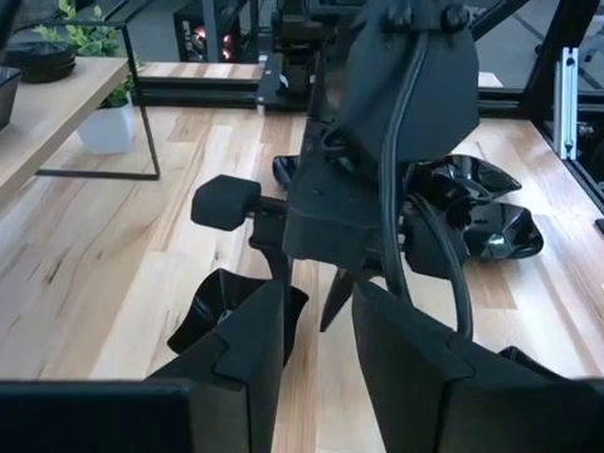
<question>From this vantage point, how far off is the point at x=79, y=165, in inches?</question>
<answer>20.7 in.</answer>
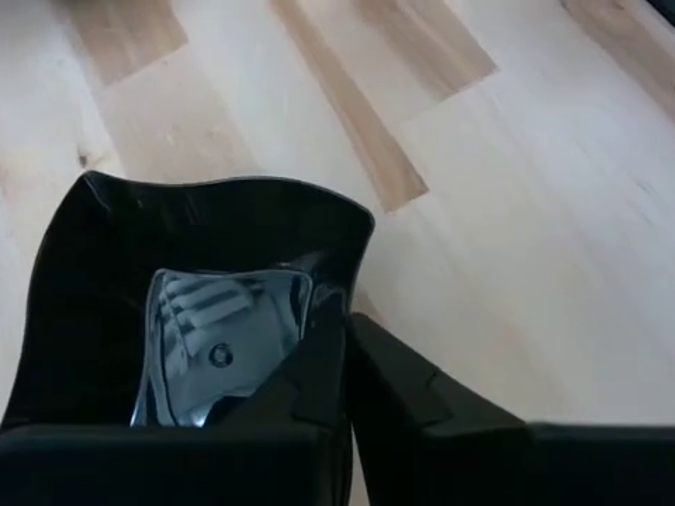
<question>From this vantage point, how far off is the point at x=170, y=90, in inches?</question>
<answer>6.6 in.</answer>
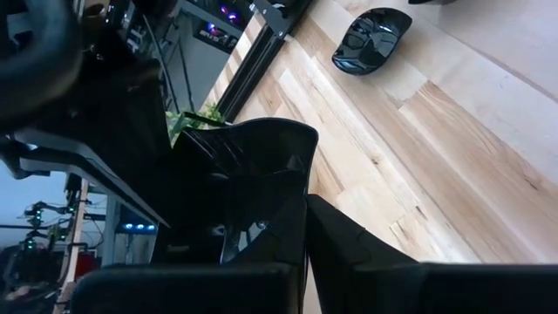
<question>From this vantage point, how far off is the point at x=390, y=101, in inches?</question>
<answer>13.2 in.</answer>
